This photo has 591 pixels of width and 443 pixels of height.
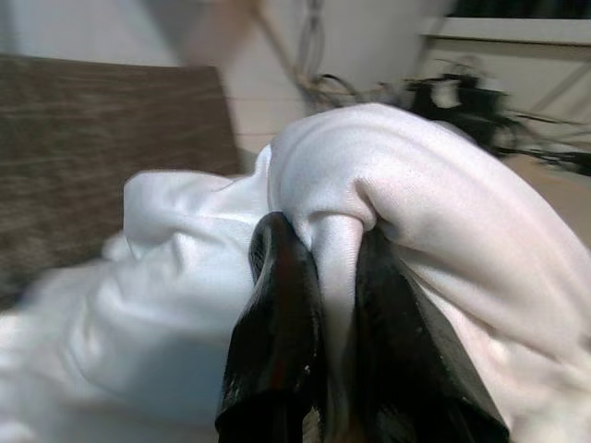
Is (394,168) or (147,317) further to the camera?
(147,317)

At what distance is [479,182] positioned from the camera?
0.273 ft

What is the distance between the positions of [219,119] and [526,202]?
0.430 metres

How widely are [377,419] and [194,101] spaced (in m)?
0.450

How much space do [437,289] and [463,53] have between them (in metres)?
0.859

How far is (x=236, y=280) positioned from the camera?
0.350ft

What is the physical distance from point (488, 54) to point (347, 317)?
2.833ft

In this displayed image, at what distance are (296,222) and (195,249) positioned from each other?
0.142 ft

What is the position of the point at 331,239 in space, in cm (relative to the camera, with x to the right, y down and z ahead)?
(0.7, 0.5, 7.5)

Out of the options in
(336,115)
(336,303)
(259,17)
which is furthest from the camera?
(259,17)

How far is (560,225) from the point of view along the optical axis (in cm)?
9.0

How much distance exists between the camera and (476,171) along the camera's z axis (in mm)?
84

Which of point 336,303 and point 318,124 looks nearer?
point 336,303

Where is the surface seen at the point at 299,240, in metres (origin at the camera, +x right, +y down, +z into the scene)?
(0.001, 0.006, 0.078)

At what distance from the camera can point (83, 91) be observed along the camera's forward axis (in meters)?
0.380

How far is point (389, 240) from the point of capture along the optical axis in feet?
0.270

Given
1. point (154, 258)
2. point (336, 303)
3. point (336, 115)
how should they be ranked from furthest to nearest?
point (154, 258) → point (336, 115) → point (336, 303)

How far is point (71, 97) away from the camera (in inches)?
14.66

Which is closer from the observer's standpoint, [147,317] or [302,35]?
[147,317]

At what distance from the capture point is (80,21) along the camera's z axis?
40.1 centimetres

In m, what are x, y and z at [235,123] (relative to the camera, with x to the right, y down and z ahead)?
(-0.077, -0.118, 0.486)

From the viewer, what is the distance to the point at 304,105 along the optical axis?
0.654 meters

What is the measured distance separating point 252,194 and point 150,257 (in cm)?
4.0
